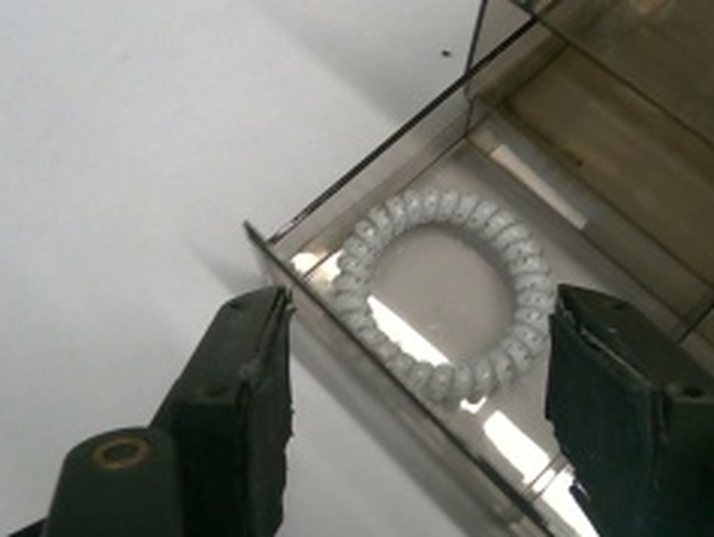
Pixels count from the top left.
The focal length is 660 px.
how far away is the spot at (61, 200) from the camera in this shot 17.3 cm
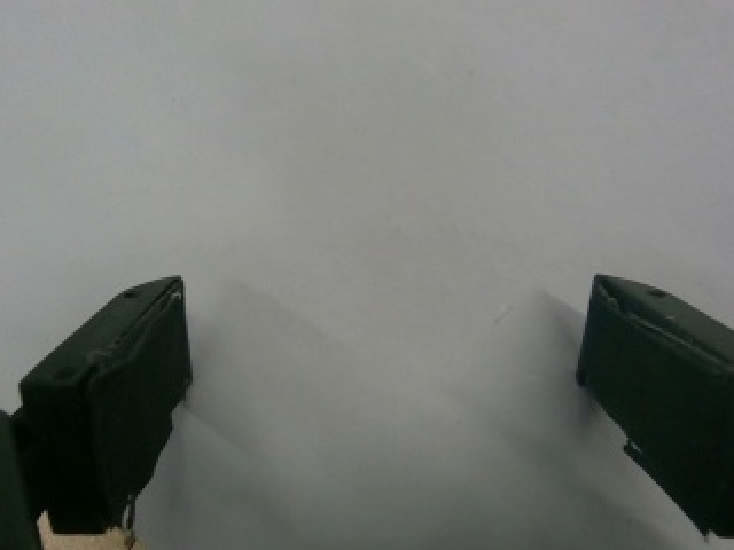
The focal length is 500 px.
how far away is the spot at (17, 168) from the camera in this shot 11.7 cm
